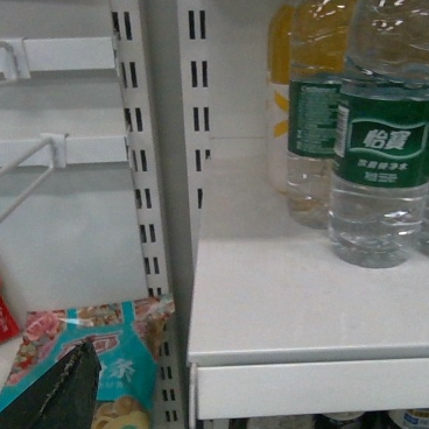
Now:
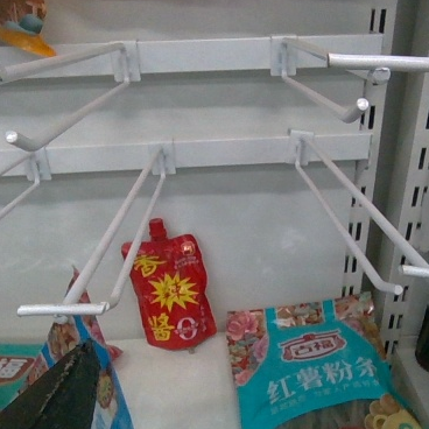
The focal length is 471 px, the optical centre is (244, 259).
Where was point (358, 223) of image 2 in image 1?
[150, 224]
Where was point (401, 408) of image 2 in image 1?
[135, 410]
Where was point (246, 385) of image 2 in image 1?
[16, 385]
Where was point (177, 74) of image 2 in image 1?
out of view
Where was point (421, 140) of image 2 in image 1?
[193, 142]
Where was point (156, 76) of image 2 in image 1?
out of view
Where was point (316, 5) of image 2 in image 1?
[47, 9]
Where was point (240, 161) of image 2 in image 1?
out of view
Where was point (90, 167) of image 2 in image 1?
out of view
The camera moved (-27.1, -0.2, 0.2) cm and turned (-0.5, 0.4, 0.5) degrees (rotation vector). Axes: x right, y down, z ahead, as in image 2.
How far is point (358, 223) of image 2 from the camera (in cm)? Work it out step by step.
Same point in image 1: (150, 224)
Lens distortion: small
With the camera's turn undone = (150, 224) rotated by (0.5, -0.4, -0.5) degrees = (146, 221)
Disparity in x = 146 - 358 = -212 px
Pixels from centre = 146 - 244 = -98 px
Depth = (focal length · move right - pixels from centre · move ahead) / disparity = (471 · (-27.1) - (-98) · 0.2) / (-212) = (-12764.1 - (-19.6)) / (-212) = -12744.5 / (-212) = 60.1 cm
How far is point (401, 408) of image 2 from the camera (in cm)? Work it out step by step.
Same point in image 1: (135, 410)
Lens distortion: small
With the camera's turn undone = (135, 410) rotated by (0.5, -0.4, -0.5) degrees = (133, 407)
Disparity in x = 133 - 401 = -268 px
Pixels from centre = 133 - 244 = -111 px
Depth = (focal length · move right - pixels from centre · move ahead) / disparity = (471 · (-27.1) - (-111) · 0.2) / (-268) = (-12764.1 - (-22.2)) / (-268) = -12741.9 / (-268) = 47.5 cm
